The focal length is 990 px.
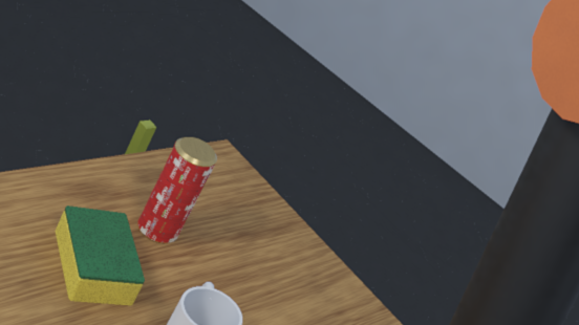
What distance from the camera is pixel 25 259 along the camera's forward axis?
111.3 cm

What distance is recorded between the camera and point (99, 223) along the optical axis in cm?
114.9

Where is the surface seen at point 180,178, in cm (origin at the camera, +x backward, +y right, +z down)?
(-117.7, -12.8, 1.9)

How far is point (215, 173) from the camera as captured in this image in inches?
55.56

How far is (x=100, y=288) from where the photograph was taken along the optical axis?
1091 millimetres

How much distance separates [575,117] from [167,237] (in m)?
0.90

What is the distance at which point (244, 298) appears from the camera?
122.3 cm

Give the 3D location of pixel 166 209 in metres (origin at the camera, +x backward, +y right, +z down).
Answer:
(-1.201, -0.148, 0.056)

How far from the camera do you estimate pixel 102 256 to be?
1.11m

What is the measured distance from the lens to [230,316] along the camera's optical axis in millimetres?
1078

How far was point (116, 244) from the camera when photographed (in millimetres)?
1134

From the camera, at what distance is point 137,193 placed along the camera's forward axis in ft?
4.25

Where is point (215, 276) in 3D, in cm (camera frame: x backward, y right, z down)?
(-123.2, -9.1, 14.1)
